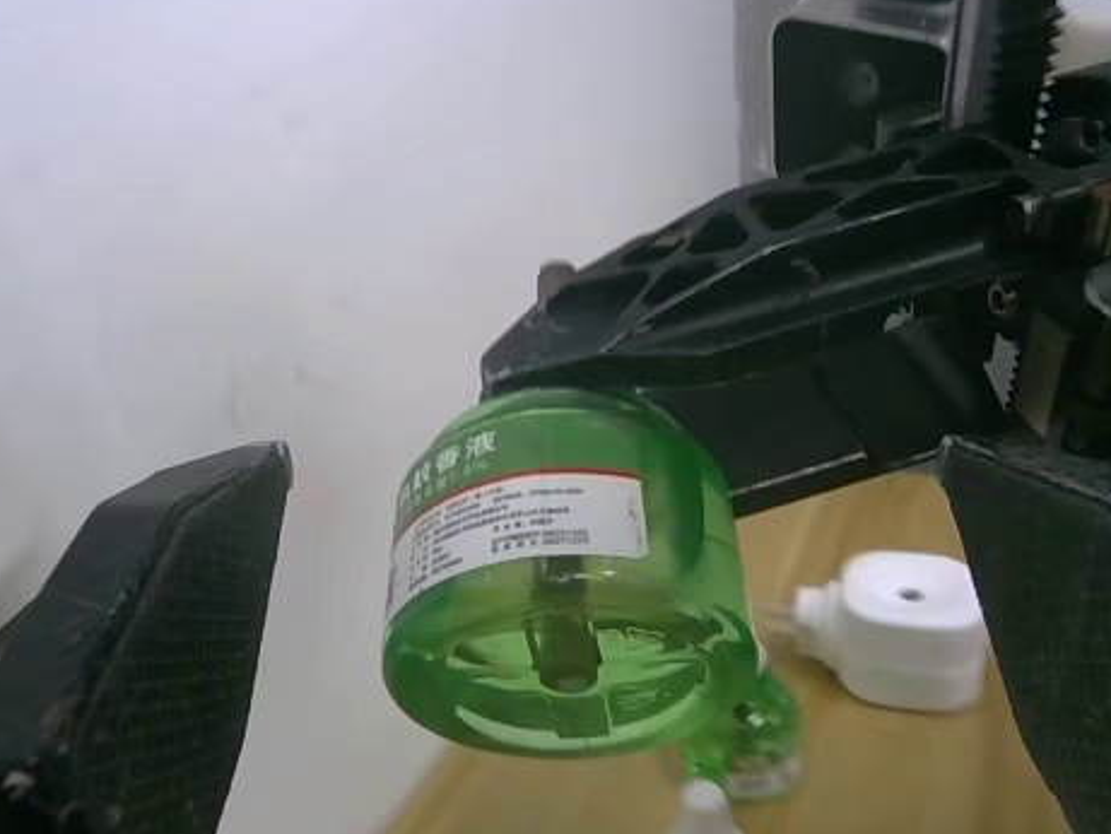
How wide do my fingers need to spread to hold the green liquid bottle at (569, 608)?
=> About 4.1 centimeters
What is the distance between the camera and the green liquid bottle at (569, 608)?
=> About 10.2 centimeters
